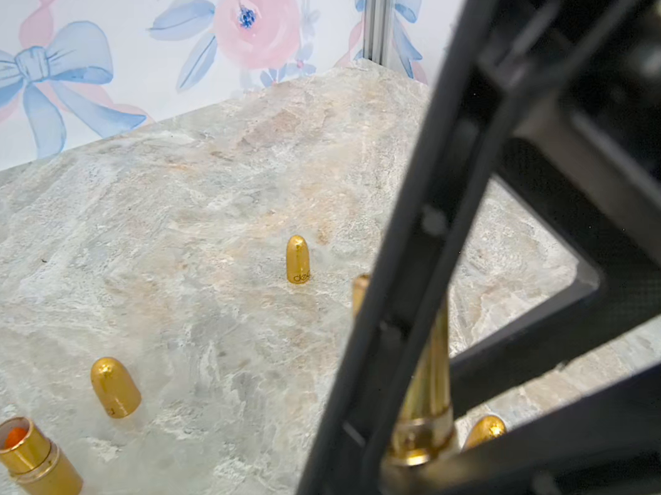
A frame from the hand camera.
How far is point (x=227, y=45) from me, looking through this camera?
1. 879 mm
2. 1298 mm
3. 595 mm
=> 3. 595 mm
Which is closer to where the photo was taken from, point (x=182, y=390) or point (x=326, y=52)?
1. point (x=326, y=52)
2. point (x=182, y=390)
=> 2. point (x=182, y=390)
Let me know the depth of point (x=341, y=114).
1. 1234 mm
2. 591 mm
3. 2578 mm
=> 2. 591 mm
